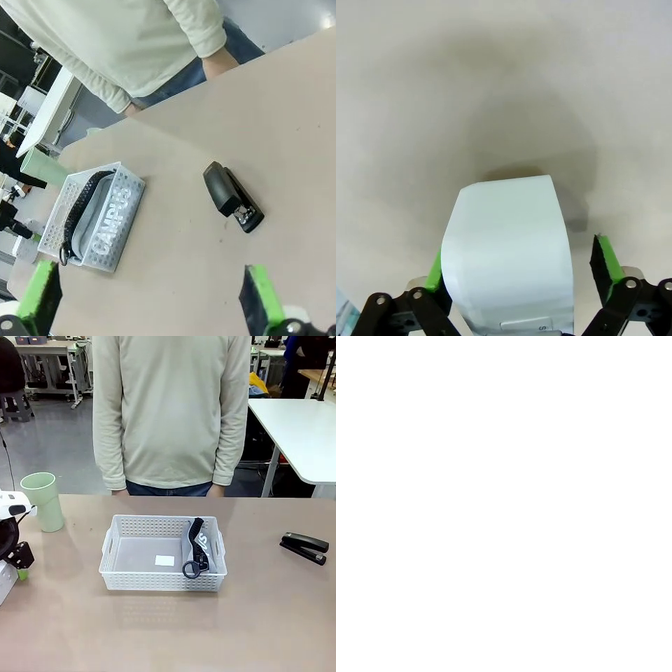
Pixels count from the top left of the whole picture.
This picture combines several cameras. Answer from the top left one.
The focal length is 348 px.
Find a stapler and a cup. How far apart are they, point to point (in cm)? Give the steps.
Stapler: pixel (233, 198), depth ≈ 40.7 cm
Cup: pixel (45, 167), depth ≈ 104.3 cm
Offset across the image ≈ 38.5 cm
Depth offset = 104.3 - 40.7 = 63.6 cm
Distance = sqrt(offset across the image^2 + depth offset^2) = sqrt(38.5^2 + 63.6^2) = 74.3 cm
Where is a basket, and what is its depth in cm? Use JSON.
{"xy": [95, 214], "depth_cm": 68.4}
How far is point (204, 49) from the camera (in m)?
0.610
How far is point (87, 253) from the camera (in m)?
0.612
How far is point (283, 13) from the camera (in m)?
1.878
